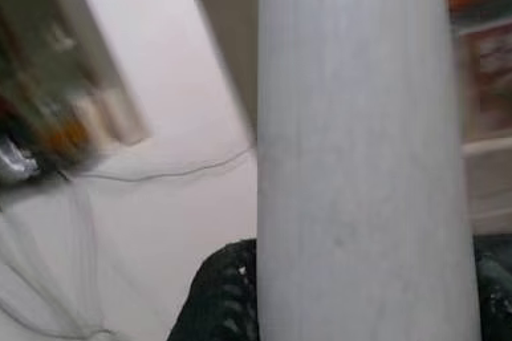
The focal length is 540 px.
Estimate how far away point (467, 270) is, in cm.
7.3
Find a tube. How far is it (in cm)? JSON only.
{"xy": [362, 258], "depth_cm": 6.8}
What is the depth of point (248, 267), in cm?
8.2
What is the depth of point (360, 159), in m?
0.070
